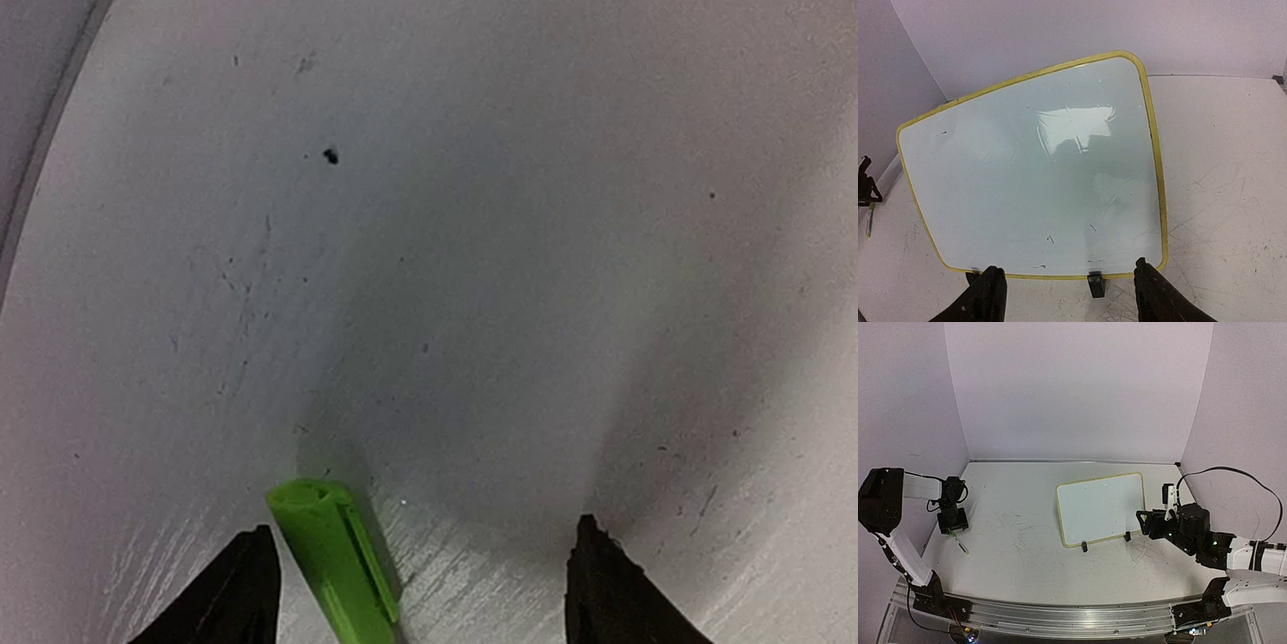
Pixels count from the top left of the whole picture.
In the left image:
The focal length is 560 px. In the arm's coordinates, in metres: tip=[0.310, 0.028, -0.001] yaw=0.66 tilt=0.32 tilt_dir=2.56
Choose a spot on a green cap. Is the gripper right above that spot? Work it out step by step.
Green cap: pixel (333, 567)
Spot straight below the gripper: (433, 531)
Offset right in the image ≈ -0.018 m
Offset up in the image ≈ -0.004 m
Image right, in the arm's axes = (cos(yaw), sin(yaw)) = (cos(0.66), sin(0.66)) = (0.790, 0.613)
Image up, in the arm's axes = (-sin(yaw), cos(yaw)) = (-0.613, 0.790)
Move = offset right · image right + offset up · image up = -0.018 · (0.790, 0.613) + (-0.004) · (-0.613, 0.790) = (-0.012, -0.014) m
Goal = tip + move = (0.310, 0.028) + (-0.012, -0.014) = (0.298, 0.014) m
Length of the move = √((-0.012)² + (-0.014)²) = 0.018 m
Lined up (within 0.02 m)? 0.018 < 0.02, so yes
